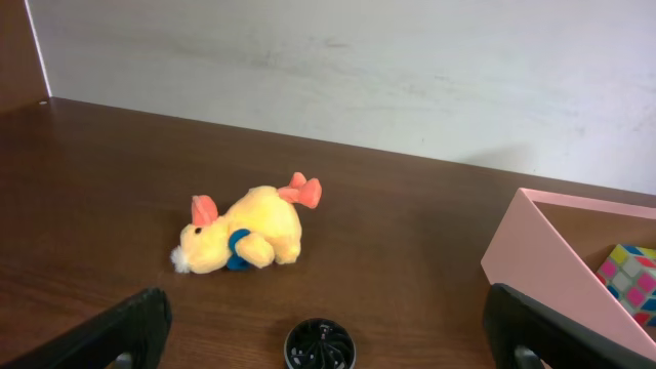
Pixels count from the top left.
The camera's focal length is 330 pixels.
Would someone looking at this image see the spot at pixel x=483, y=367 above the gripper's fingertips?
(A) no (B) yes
A
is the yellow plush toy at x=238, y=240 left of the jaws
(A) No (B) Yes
B
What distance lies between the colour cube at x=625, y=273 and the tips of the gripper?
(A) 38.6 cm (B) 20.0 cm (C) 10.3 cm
A
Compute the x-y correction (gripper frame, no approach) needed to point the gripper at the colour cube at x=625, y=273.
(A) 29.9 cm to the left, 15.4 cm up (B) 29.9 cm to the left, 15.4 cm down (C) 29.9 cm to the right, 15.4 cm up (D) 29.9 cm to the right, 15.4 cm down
D
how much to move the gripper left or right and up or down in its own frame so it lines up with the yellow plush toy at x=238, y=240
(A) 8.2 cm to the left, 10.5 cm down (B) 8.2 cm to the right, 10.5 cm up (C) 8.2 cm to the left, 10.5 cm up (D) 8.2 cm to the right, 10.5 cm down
A
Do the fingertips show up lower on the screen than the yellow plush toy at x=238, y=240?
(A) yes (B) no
A
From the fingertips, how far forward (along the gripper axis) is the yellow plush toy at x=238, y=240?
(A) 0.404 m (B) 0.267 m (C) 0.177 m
C
